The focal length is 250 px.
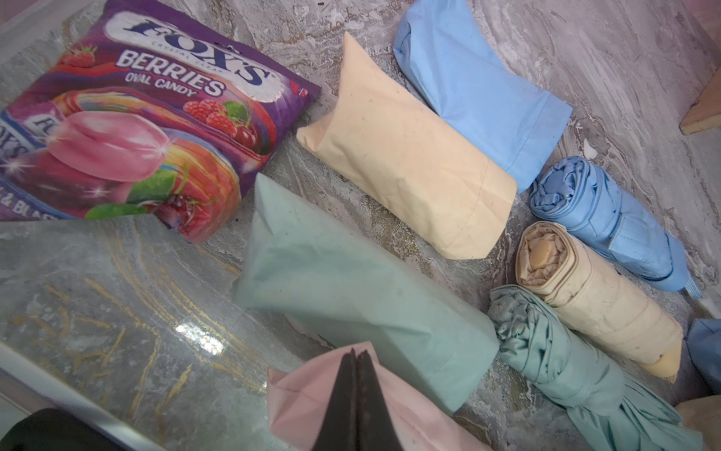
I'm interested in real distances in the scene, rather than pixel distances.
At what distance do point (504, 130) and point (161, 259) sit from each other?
274 mm

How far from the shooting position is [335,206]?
0.190 metres

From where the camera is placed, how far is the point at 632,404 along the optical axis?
17.4 cm

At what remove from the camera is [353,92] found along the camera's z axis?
0.527ft

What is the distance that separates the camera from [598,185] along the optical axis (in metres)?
0.200

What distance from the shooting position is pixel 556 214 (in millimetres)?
206

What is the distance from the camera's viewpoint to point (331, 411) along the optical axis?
2.69 inches

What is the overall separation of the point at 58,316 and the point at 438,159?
0.806 feet

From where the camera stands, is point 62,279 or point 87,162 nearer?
point 87,162

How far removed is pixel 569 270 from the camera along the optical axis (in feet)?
0.598

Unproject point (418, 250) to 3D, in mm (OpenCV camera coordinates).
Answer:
(49, 21, 202)

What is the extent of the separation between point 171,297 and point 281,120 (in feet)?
0.403

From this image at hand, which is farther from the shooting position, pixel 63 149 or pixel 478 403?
pixel 478 403

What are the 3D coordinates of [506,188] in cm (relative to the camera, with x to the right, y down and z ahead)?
(11.9, -2.5, 20.3)

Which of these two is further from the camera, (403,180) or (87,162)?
(403,180)

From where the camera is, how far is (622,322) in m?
0.189

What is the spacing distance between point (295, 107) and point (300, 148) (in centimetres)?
2.9

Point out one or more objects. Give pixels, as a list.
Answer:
- pink sleeve (304, 398)
